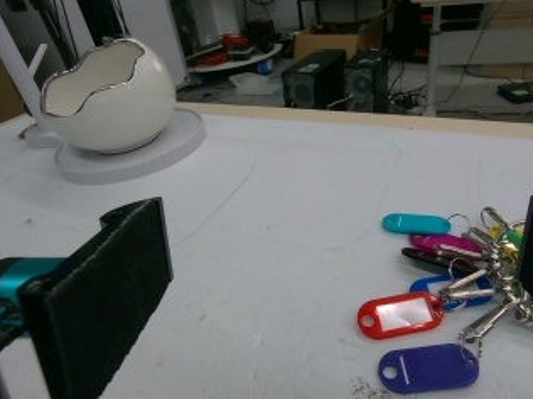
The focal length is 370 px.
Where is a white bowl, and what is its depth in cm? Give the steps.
Pixel: (105, 100)
Edges: (62, 135), (162, 65)
Size in pixels = √((162 - 62)² + (135 - 65)²) = 122 px
Actual size ≈ 12.1 cm
Depth = focal length × actual size / size in pixels = 370 × 12.1 / 122 = 36.7 cm
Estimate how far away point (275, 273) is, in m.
0.243
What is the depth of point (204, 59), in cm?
269.9
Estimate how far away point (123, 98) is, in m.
0.344
